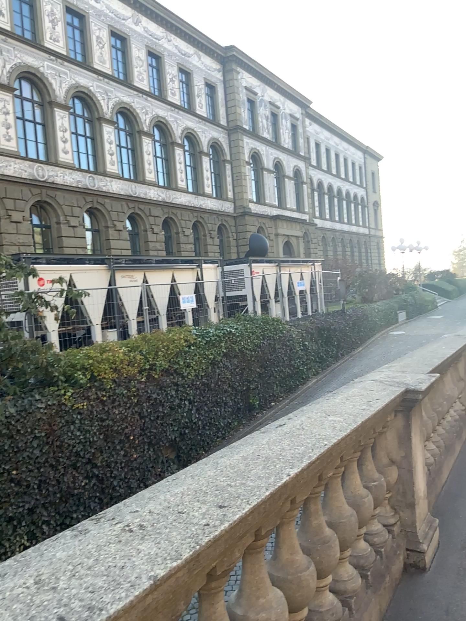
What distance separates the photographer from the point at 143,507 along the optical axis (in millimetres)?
1234

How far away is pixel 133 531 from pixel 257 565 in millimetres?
666

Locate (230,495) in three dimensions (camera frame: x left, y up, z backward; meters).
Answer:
(0.00, -0.49, -1.34)

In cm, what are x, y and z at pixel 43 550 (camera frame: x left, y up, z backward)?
(37, -49, -102)

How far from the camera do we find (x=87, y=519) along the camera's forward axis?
115 centimetres

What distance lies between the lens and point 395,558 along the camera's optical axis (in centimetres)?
266

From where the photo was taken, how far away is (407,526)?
297 centimetres

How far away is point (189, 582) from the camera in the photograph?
1.16m

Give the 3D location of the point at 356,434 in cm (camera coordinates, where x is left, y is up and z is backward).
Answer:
(-60, -63, -249)

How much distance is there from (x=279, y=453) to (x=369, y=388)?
3.95 feet

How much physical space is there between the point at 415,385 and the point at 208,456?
1687 mm

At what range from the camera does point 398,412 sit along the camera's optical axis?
2.91 m

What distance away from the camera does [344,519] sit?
2.26 metres

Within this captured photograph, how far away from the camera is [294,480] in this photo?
5.06 feet

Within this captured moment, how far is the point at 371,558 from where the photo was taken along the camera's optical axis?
8.13 feet
